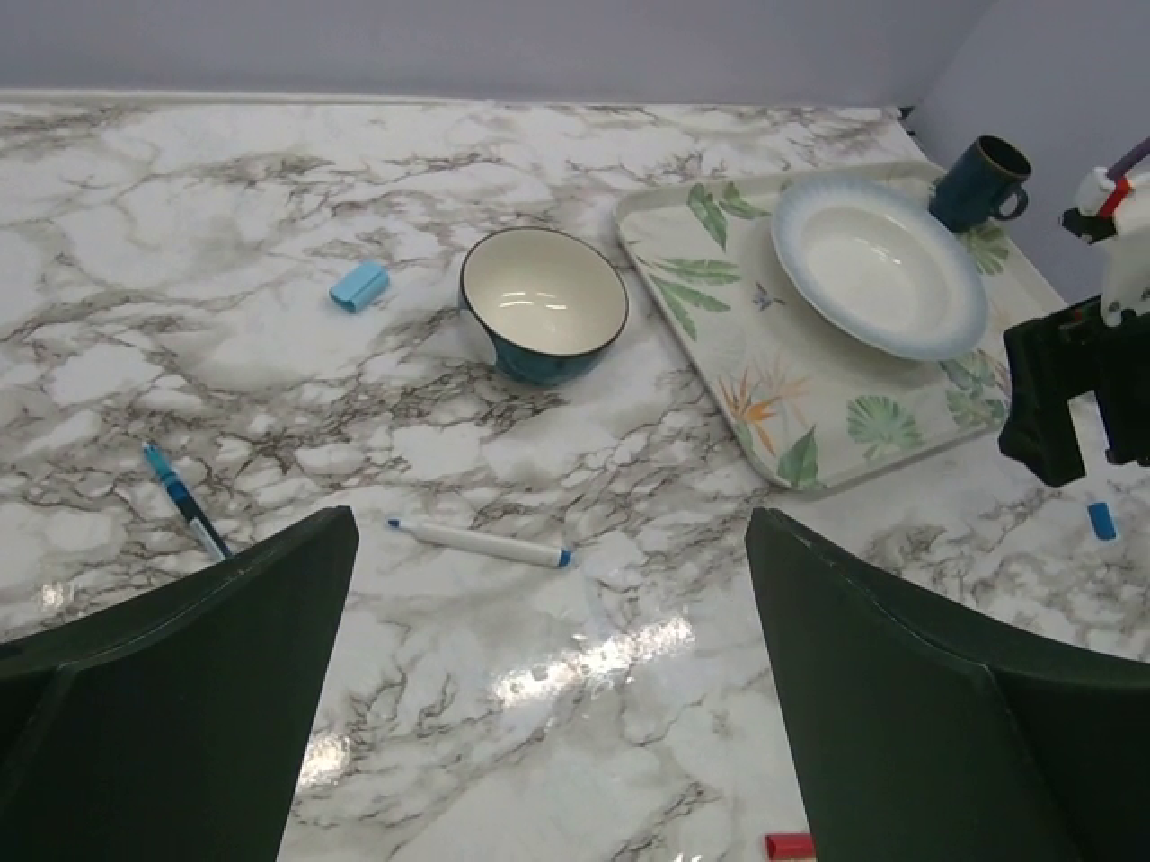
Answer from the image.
[request] If a person looks straight into the lens, is the light blue cap at pixel x=365, y=282 on their right side relative to the dark blue cup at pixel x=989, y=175?
[reply] yes
[request] Which side of the light blue cap at pixel x=365, y=282 do I nudge, right or left, so it ends up closer to the middle of the image?
[reply] left
